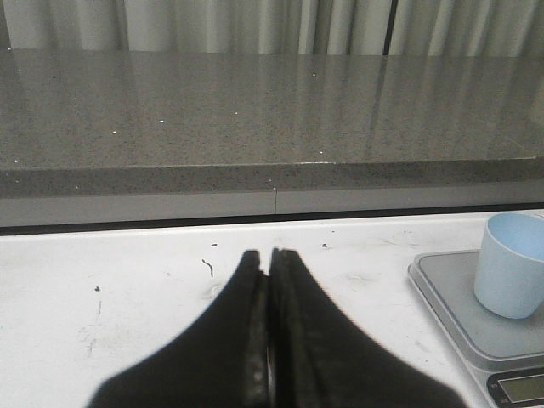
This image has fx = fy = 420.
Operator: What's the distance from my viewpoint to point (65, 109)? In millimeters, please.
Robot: 692 mm
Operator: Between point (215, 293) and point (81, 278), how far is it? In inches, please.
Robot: 6.2 in
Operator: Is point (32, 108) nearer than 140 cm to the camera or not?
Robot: yes
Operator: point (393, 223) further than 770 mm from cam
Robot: no
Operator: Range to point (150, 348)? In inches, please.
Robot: 16.1 in
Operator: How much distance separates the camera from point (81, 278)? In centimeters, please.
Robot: 48.5 cm
